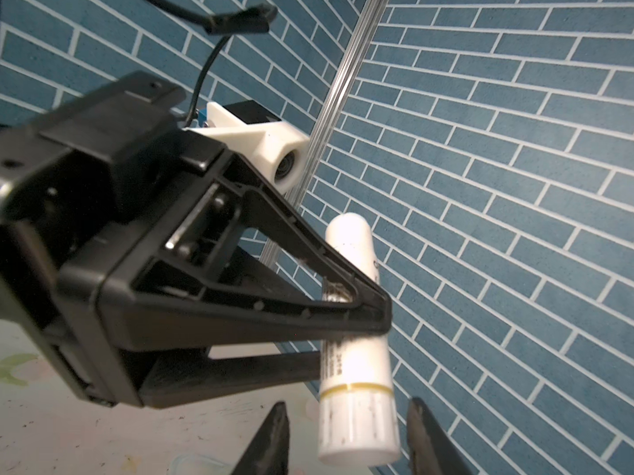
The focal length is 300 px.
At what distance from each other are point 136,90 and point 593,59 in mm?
607

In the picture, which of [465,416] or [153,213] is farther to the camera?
[465,416]

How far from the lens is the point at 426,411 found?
0.265ft

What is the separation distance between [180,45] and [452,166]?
514mm

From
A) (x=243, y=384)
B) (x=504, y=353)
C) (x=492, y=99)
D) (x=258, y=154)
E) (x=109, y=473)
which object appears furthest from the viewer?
(x=492, y=99)

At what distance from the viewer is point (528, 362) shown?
1.352 feet

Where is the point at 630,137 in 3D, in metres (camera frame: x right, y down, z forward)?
(0.430, -0.129, 0.374)

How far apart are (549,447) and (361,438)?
0.485m

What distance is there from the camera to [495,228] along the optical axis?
1.551ft

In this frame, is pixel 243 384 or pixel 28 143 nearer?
pixel 28 143

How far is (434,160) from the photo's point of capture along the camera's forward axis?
22.37 inches

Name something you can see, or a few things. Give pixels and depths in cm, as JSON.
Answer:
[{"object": "white glue stick", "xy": [355, 379], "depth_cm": 9.0}]

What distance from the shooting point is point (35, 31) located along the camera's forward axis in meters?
0.439

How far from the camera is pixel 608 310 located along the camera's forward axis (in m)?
0.361

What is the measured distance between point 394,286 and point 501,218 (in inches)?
8.87

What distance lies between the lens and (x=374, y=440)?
80 millimetres

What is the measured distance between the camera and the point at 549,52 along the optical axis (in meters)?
0.460

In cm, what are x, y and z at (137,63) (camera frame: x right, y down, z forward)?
(-28.4, -26.0, 51.3)
